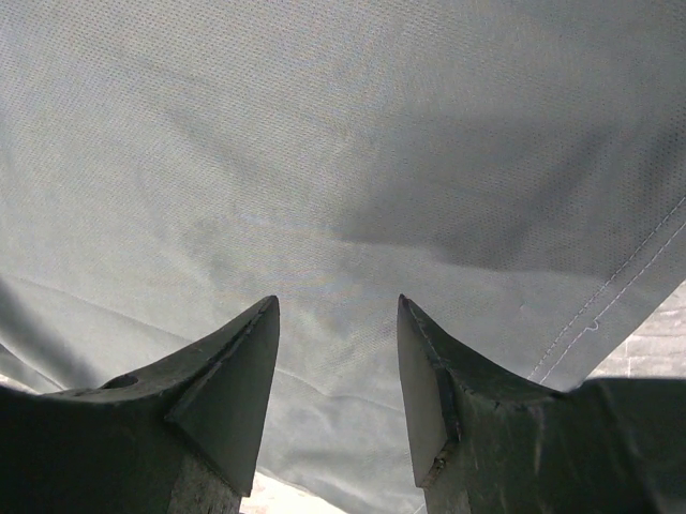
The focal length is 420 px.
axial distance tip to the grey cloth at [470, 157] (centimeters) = 4
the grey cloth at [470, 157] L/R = right
